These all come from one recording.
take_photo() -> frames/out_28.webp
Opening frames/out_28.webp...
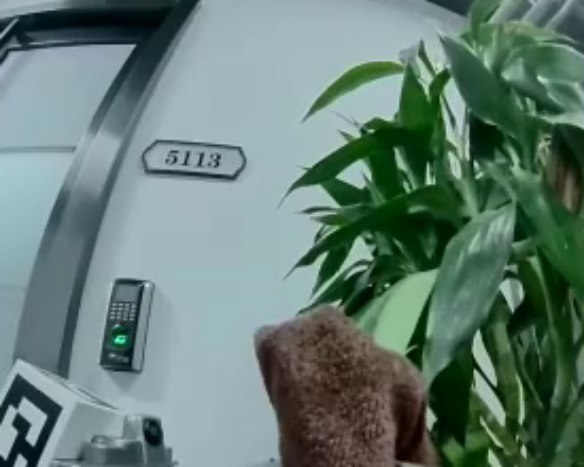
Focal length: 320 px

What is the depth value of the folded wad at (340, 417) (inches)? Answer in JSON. {"answer_in": 2.8}
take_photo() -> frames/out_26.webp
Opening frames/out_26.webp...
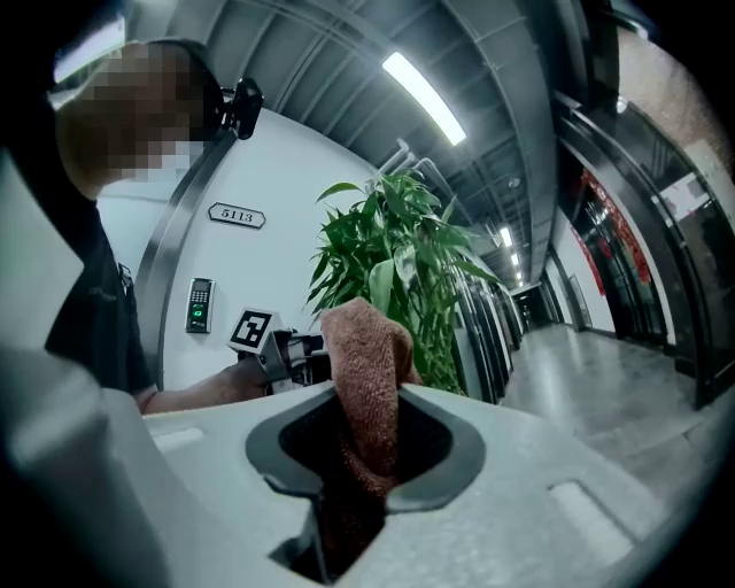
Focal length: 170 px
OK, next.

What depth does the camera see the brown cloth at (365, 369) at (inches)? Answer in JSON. {"answer_in": 3.1}
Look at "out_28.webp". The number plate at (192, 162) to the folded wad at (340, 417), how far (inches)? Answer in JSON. {"answer_in": 33.4}
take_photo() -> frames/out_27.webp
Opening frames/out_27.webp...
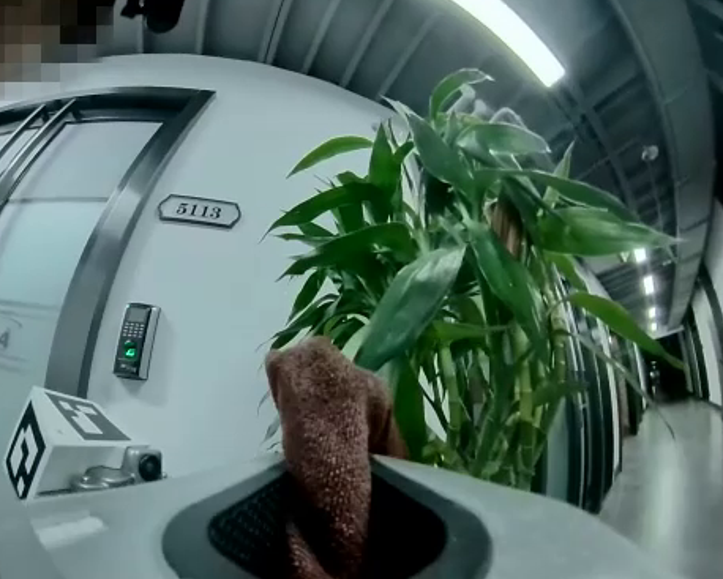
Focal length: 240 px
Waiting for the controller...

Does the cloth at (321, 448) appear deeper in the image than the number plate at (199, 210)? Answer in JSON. {"answer": false}
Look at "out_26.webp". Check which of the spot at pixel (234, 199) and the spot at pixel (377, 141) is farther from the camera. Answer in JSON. {"answer": "spot at pixel (377, 141)"}
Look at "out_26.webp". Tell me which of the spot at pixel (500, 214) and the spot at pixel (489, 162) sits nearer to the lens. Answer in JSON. {"answer": "spot at pixel (489, 162)"}
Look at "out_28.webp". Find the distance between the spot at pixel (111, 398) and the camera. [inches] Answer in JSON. {"answer_in": 21.9}
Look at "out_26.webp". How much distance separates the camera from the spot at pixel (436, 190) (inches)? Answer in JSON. {"answer_in": 90.1}
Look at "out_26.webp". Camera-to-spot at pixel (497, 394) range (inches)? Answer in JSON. {"answer_in": 79.9}
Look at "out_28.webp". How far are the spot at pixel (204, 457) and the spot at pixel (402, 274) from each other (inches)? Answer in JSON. {"answer_in": 19.8}
